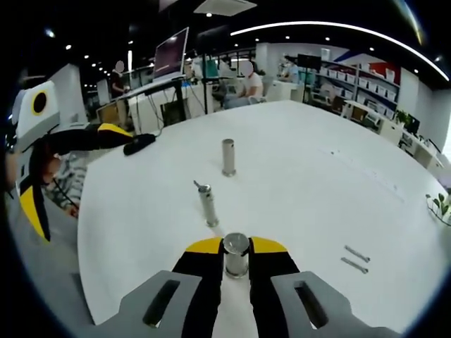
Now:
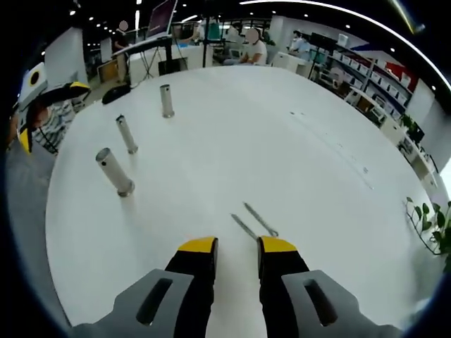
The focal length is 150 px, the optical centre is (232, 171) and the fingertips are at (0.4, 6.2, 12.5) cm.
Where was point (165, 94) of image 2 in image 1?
[229, 151]
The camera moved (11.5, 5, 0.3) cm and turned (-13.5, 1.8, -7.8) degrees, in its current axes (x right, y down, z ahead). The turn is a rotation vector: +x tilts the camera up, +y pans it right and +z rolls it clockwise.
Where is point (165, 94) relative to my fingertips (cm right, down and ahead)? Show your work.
Match in image 1: (229, 151)
Lens distortion: too large to triangulate
Depth ≈ 22.5 cm
Right of the camera ≈ -12.0 cm
Down from the camera ≈ -13.9 cm
Offset = (right, down, depth) − fingertips = (-12.0, -13.9, 22.5) − (0.4, 6.2, 12.5) = (-12.4, -20.1, 10.0) cm
Between the fingers? no
